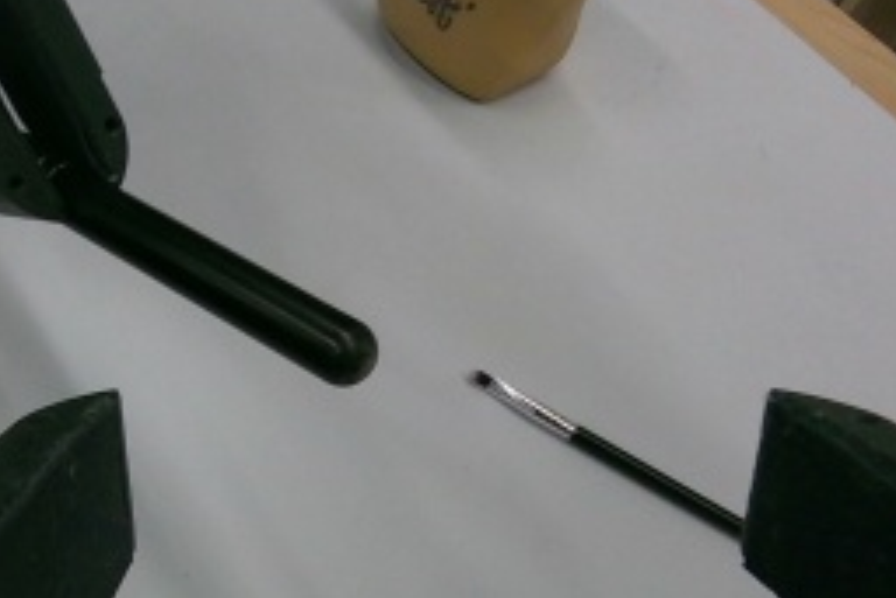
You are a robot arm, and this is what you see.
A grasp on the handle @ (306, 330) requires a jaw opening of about 11 millimetres.
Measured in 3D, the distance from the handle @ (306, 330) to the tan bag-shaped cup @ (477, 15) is 207 millimetres.
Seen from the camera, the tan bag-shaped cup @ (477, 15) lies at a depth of 283 millimetres.
